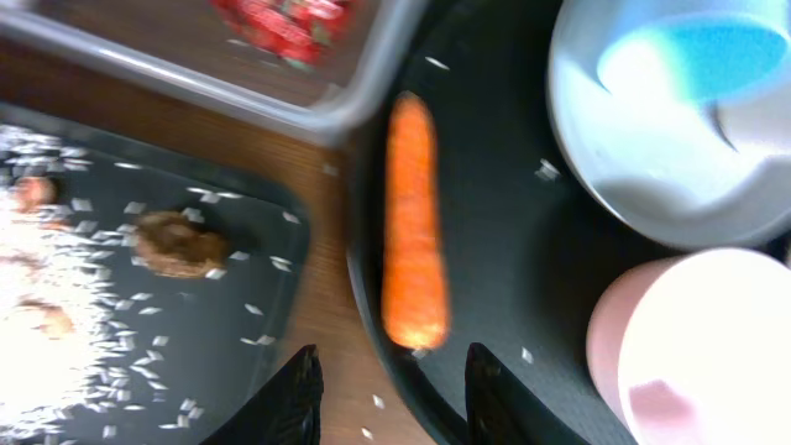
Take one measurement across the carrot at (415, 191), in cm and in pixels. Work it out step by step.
Real size ≈ 12.8 cm
Edges: (415, 95), (415, 347)
Size in pixels = 347 - 95 = 252 px
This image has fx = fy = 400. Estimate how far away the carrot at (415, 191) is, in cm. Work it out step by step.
Depth = focal length · real size / size in pixels = 400 · 12.8 / 252 = 20.3 cm
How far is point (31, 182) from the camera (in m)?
0.199
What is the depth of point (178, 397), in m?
0.209
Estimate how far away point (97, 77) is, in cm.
20.6
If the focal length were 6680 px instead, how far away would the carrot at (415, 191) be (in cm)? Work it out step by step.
Depth = focal length · real size / size in pixels = 6680 · 12.8 / 252 = 339.3 cm
